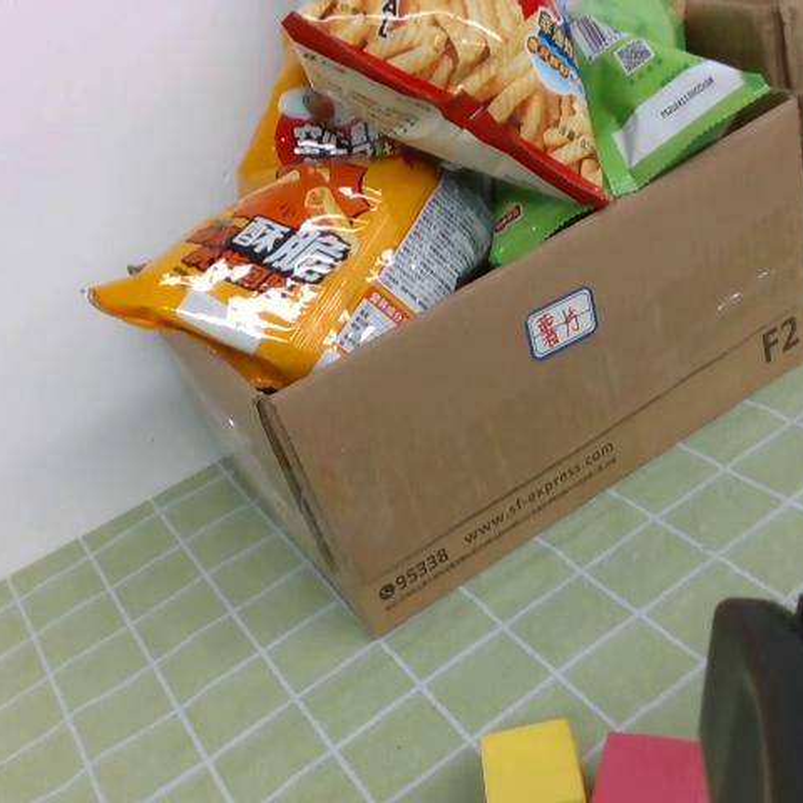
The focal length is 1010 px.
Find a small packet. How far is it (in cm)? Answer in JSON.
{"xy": [664, 101], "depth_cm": 45.1}
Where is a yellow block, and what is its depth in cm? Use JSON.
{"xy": [531, 762], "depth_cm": 38.6}
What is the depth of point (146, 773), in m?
0.487
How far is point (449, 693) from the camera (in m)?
0.469
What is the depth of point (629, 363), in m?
0.496
